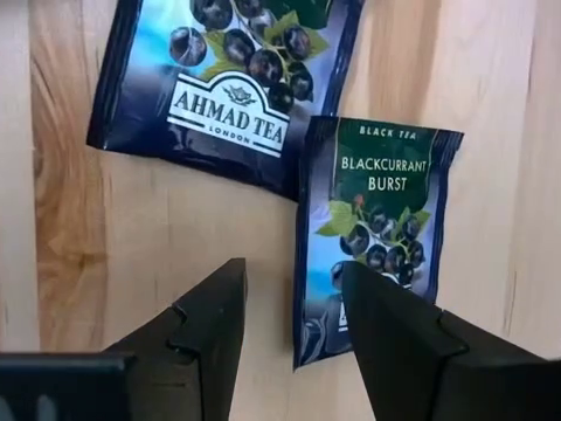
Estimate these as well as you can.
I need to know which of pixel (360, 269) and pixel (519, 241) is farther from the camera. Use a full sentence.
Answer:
Between pixel (360, 269) and pixel (519, 241), the greater distance from the camera belongs to pixel (519, 241).
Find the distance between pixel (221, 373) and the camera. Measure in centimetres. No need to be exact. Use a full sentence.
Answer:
The distance between the lens and pixel (221, 373) is 7 cm.
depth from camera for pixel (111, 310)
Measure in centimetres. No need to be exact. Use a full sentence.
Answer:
Measured from the camera, pixel (111, 310) is 9 cm away.
